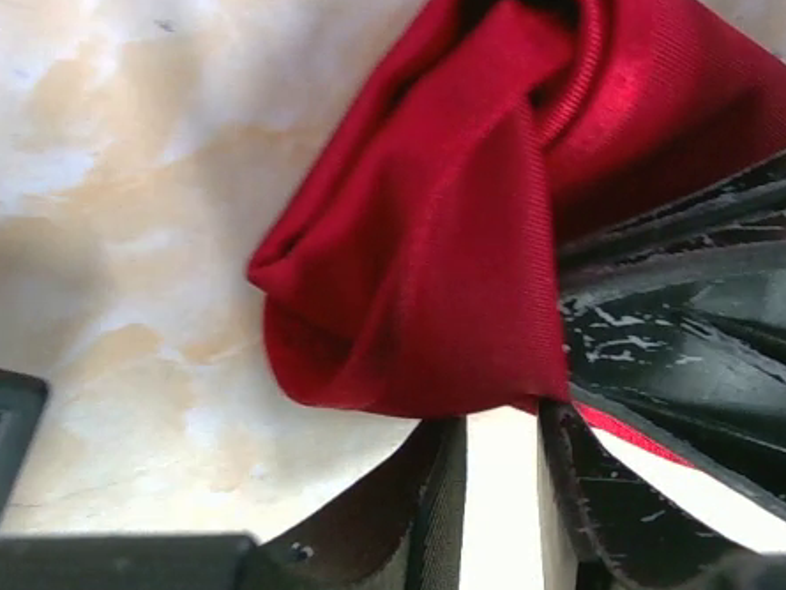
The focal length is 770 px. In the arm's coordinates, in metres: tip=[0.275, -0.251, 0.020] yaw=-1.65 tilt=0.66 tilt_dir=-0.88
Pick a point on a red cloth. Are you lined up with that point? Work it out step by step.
Red cloth: at (569, 98)
Spot straight below the gripper: (484, 391)
Error right in the picture ≈ -0.001 m
Error up in the picture ≈ 0.062 m
Picture right, in the arm's axes = (cos(yaw), sin(yaw)) = (cos(-1.65), sin(-1.65)) = (-0.079, -0.997)
Picture up, in the arm's axes = (-sin(yaw), cos(yaw)) = (0.997, -0.079)
Move = error right · picture right + error up · picture up = -0.001 · (-0.079, -0.997) + 0.062 · (0.997, -0.079) = (0.062, -0.004) m
New position = tip + move = (0.275, -0.251) + (0.062, -0.004) = (0.337, -0.255) m
Distance to move = √(0.062² + (-0.004)²) = 0.062 m
Lined up (within 0.02 m)? 0.062 ≥ 0.02, so no
